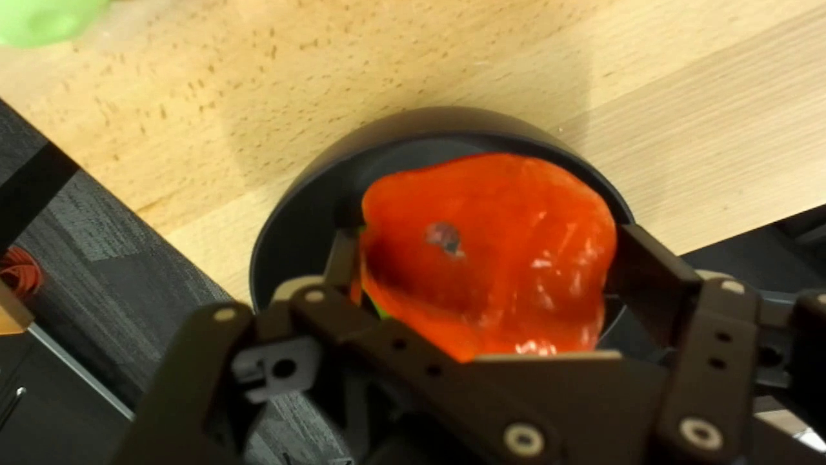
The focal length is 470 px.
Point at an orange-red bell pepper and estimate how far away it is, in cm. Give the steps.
Pixel: (490, 252)
Edge pixels: (358, 242), (607, 271)
Apparent size = √((607 − 358)² + (271 − 242)²) = 251 px
Physical size ≈ 7.5 cm
Distance = focal length × physical size / apparent size = 470 × 7.5 / 251 = 14.0 cm
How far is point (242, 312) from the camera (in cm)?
10.8
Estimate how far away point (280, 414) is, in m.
1.553
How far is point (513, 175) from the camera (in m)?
0.145
